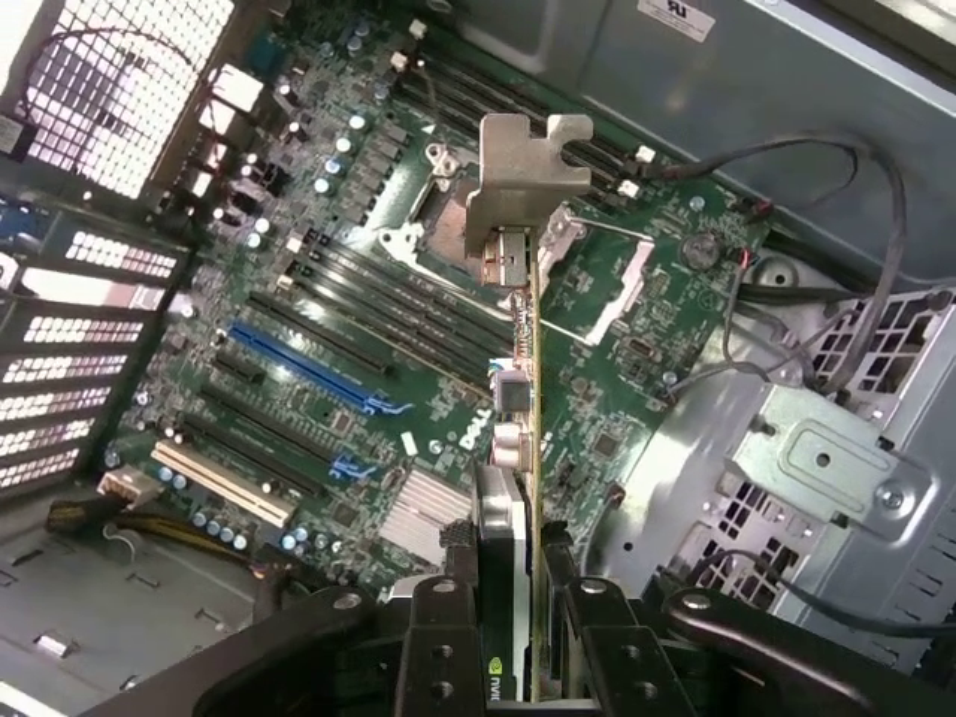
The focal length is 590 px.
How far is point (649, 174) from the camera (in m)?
0.32
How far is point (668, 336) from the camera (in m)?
0.34
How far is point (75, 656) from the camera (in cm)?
22.9
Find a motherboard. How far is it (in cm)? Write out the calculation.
Position in the image: (314, 414)
Edge pixels: (209, 226), (646, 445)
Apparent size = √((646 − 209)² + (445 − 226)²) = 489 px
Real size ≈ 28.4 cm
Distance from the camera = focal length × real size / apparent size = 590 × 28.4 / 489 = 34.3 cm
